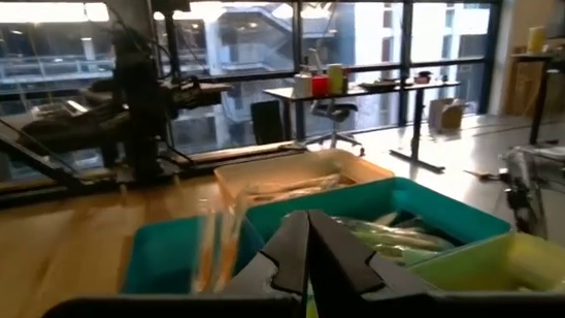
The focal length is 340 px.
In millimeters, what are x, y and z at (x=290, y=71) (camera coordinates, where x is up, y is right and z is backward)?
(999, 88, -3842)

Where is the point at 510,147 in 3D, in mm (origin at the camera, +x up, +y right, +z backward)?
(128, 2474, -3599)

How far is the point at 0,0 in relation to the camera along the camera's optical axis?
2.814 metres

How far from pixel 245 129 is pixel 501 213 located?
8.500 ft

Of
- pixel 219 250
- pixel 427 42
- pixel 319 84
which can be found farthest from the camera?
pixel 427 42

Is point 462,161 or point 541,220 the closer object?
point 541,220

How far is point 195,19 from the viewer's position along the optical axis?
3398 mm

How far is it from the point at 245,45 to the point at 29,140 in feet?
9.748

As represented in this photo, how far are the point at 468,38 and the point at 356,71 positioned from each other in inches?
71.15

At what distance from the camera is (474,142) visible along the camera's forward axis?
12.455 ft

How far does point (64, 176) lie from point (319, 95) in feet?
6.607

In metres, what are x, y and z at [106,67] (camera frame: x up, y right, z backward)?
(0.882, -1.702, -3.197)

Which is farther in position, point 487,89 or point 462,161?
point 487,89

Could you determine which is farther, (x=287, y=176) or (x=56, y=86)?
(x=56, y=86)

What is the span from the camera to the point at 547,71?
2901mm

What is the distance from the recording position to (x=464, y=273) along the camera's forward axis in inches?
13.43

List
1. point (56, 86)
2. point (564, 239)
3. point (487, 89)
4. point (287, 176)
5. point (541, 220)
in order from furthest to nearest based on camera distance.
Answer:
1. point (487, 89)
2. point (56, 86)
3. point (564, 239)
4. point (541, 220)
5. point (287, 176)

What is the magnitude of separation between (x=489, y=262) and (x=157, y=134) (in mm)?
615

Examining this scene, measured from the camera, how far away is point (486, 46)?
4.697 m

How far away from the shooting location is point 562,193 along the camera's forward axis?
8.086 ft

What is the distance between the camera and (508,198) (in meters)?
1.713

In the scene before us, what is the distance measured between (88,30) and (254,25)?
5.287ft

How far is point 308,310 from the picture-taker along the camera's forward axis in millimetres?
264
